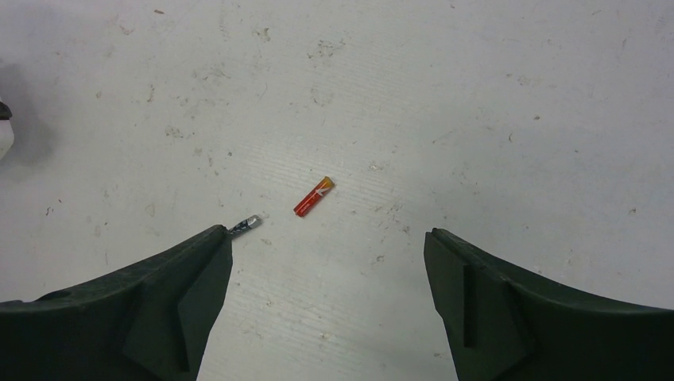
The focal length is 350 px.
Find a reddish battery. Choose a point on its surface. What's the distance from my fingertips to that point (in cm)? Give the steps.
Where the fingertips would meet: pixel (327, 232), depth ≈ 14.9 cm
Reddish battery: pixel (326, 184), depth ≈ 30.7 cm
Forward = object depth - fingertip depth = 30.7 - 14.9 = 15.8 cm
Right of the fingertips ≈ -0.4 cm
Down from the fingertips ≈ -2.3 cm
Distance = √(forward² + right² + down²) = √(15.8² + (-0.4)² + (-2.3)²) = 16.0 cm
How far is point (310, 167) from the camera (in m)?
0.320
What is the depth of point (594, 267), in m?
0.276
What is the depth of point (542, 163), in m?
0.294
